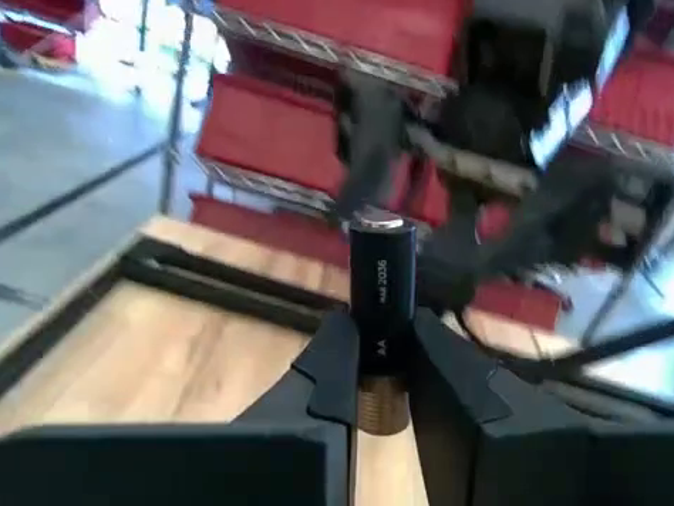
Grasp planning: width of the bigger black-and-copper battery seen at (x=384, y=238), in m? 0.013 m
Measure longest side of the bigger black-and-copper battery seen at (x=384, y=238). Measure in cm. 3.3 cm
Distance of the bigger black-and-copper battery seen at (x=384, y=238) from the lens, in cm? 9.1 cm
